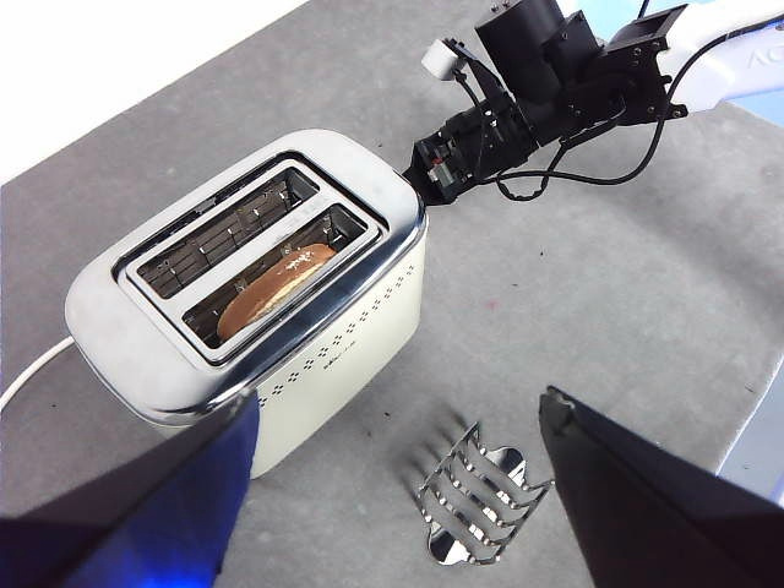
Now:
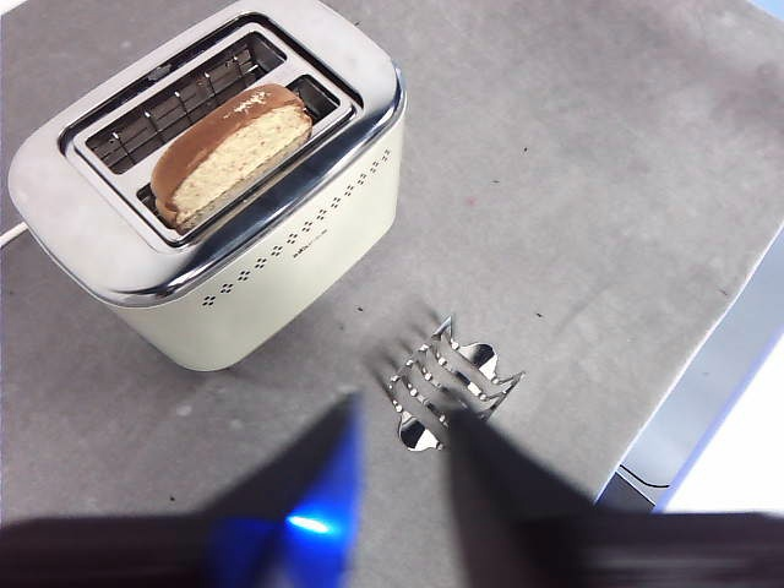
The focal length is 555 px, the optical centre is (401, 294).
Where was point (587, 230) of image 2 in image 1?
[607, 331]
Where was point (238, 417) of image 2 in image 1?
[266, 529]
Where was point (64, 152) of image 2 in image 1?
[117, 280]
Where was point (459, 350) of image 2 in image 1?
[487, 455]
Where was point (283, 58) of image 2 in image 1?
[316, 188]
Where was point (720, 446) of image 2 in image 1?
hidden
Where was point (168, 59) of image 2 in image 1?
[213, 193]
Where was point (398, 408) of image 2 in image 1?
[427, 518]
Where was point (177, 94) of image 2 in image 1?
[220, 222]
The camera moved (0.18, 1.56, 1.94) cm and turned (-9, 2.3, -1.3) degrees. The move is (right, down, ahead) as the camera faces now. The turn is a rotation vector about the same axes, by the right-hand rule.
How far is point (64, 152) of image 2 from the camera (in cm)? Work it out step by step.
In image 1: (117, 280)
Lens distortion: small
With the camera's turn undone = (117, 280) rotated by (9, -2.3, 1.3) degrees = (84, 183)
Parallax in y = 183 - 152 = 31 px
Pixels from centre = 183 - 294 = -111 px
Depth = (focal length * move down - pixels from centre * move ahead) / parallax = (555 * 1.56 - (-111) * 1.94) / 31 = (865.8 - (-215.34)) / 31 = 1081.14 / 31 = 34.9 cm
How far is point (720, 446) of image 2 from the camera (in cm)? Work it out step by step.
In image 1: hidden, so can't triangulate
Estimated depth ~ 48.6 cm
